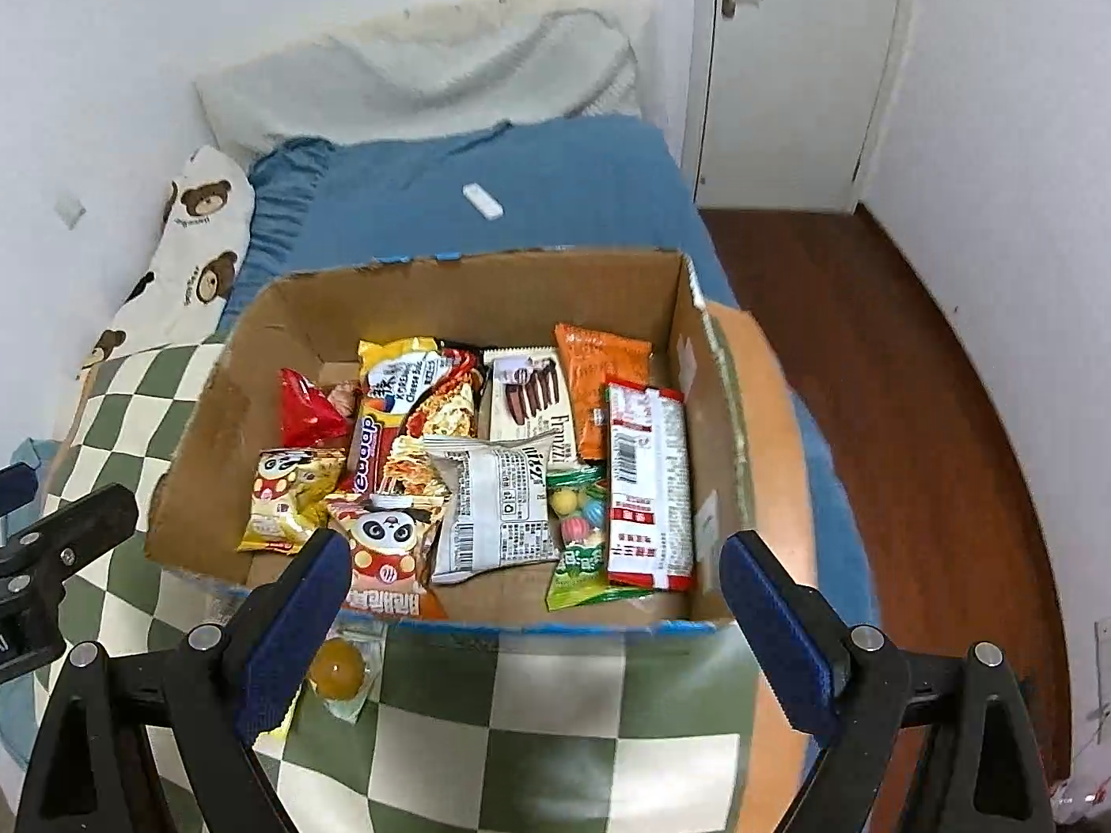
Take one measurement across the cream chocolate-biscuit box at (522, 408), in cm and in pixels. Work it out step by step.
Real span ≈ 5.7 cm
Edges: (489, 410), (570, 406)
Span in pixels = sqrt((570 - 489)^2 + (410 - 406)^2) = 81 px
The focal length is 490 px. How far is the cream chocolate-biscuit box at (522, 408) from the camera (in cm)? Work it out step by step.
Depth = focal length * real span / span in pixels = 490 * 5.7 / 81 = 34.5 cm
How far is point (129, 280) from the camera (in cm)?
98.8
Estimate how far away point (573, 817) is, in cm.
21.5
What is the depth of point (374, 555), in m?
0.267
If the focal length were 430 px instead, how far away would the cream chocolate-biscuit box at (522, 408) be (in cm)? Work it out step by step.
Depth = focal length * real span / span in pixels = 430 * 5.7 / 81 = 30.3 cm
